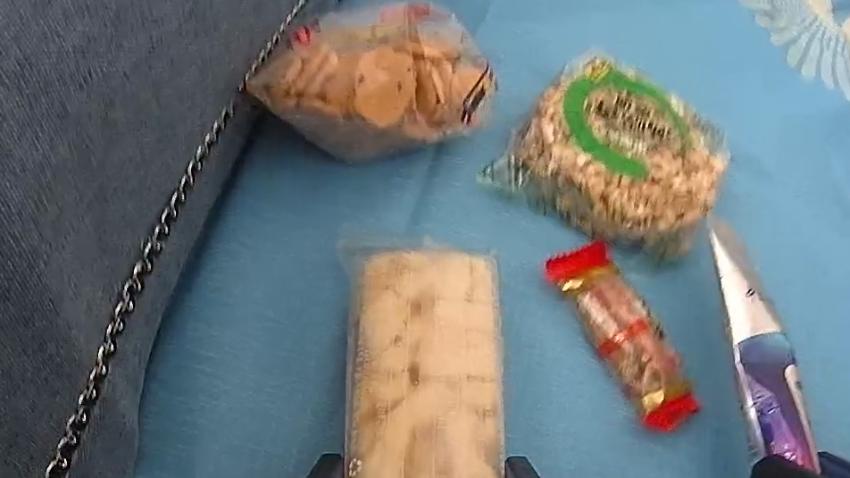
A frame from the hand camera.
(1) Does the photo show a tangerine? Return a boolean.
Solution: False
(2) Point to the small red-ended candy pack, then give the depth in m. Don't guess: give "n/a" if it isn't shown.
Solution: [623, 339], 0.216 m
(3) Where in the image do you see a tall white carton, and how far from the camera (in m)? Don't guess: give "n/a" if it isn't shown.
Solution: n/a
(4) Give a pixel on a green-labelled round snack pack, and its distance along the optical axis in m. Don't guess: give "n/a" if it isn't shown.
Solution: [613, 151], 0.239 m
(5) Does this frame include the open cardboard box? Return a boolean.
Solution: False
